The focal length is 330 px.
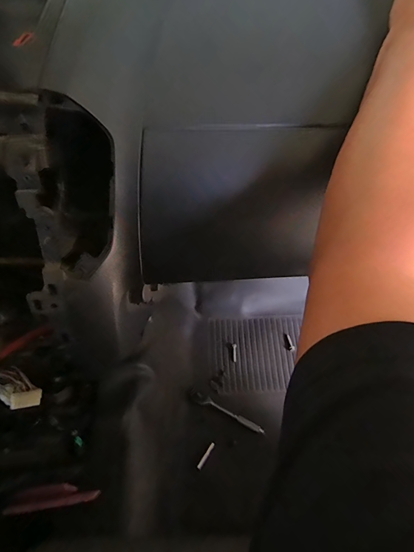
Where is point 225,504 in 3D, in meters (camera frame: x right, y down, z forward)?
(0.041, 0.492, 0.720)

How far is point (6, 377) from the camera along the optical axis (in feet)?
1.373

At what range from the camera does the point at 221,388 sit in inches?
34.22

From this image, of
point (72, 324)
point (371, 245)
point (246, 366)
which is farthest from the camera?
point (246, 366)

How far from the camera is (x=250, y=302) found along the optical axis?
984 millimetres

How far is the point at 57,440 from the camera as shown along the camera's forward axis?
466 millimetres

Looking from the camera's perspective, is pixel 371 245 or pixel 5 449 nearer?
pixel 371 245

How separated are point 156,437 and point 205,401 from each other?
15.4 cm

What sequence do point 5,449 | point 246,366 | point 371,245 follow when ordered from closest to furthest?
point 371,245, point 5,449, point 246,366

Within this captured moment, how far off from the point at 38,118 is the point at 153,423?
63.9cm

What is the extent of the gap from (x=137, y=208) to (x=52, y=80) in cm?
13.1

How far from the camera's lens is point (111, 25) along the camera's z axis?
316 mm

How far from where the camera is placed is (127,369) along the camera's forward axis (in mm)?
685

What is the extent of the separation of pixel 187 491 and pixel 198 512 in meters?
0.044

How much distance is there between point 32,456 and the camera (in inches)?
17.84

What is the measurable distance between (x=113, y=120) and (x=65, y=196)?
0.113m

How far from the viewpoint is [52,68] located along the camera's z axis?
29.7cm

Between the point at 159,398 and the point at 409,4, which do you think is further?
the point at 159,398

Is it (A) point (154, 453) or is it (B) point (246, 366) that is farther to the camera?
(B) point (246, 366)

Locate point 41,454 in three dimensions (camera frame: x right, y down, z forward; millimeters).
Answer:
(-227, 243, 456)

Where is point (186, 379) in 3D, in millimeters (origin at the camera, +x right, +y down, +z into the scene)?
(-52, 270, 866)

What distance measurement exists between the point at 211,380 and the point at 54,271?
2.041 ft

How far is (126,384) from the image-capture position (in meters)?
0.690
